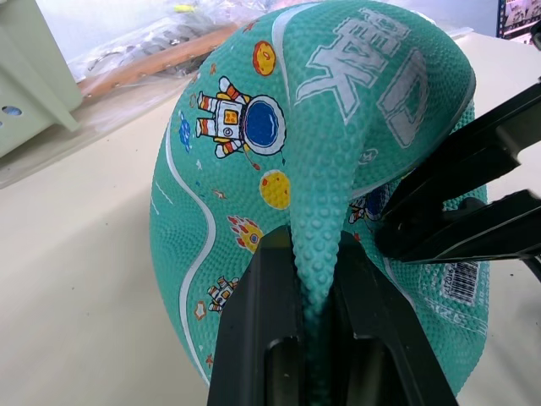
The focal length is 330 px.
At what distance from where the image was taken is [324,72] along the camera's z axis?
0.08m

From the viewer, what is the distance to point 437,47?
4.32 inches

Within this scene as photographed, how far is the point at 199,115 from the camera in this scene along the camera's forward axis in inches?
4.59

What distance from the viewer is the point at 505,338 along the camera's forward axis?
0.19 meters

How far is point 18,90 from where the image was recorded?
0.28m

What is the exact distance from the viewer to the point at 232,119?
0.364ft

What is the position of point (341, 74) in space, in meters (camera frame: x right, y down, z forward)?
(0.017, -0.030, 0.079)

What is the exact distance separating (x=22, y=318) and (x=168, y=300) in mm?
132

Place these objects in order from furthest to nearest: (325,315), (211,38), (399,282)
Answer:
1. (211,38)
2. (399,282)
3. (325,315)

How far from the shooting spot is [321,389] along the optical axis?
0.215ft

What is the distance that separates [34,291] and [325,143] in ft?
0.75

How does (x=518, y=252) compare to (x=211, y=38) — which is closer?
(x=518, y=252)

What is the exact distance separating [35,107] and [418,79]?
0.32 meters

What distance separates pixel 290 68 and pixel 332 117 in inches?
0.86

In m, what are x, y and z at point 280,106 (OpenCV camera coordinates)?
(0.003, -0.029, 0.102)

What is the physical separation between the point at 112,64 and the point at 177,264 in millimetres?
363

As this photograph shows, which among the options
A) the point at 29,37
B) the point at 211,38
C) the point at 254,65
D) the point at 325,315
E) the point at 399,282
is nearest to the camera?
the point at 325,315

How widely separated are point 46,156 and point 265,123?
293mm

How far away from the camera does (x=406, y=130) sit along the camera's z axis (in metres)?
0.10

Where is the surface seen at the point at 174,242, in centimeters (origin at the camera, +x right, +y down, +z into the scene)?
(-3.9, 1.6, 13.5)

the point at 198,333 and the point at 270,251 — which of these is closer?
the point at 270,251

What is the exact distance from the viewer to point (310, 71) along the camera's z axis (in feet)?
0.26

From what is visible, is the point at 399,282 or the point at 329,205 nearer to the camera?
the point at 329,205
